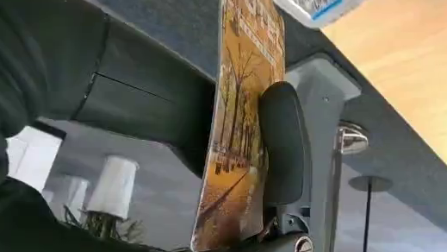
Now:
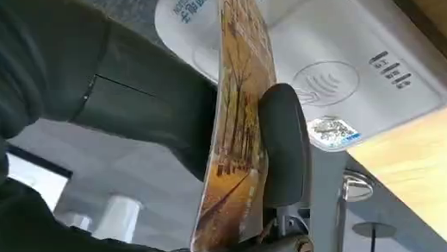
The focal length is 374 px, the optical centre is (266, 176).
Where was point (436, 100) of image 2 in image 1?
out of view
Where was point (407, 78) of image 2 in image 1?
out of view
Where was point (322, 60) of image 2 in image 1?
out of view
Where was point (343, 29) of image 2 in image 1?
out of view
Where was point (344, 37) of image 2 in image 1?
out of view
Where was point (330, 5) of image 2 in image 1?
out of view
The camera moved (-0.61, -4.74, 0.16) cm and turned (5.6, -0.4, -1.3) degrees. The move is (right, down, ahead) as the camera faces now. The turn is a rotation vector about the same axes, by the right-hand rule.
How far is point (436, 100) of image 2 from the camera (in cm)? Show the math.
Match in image 1: out of view, so can't triangulate
Depth by eye ~ 16.0 cm
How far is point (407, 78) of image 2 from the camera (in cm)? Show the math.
Match in image 1: out of view, so can't triangulate
Depth by eye ~ 15.2 cm
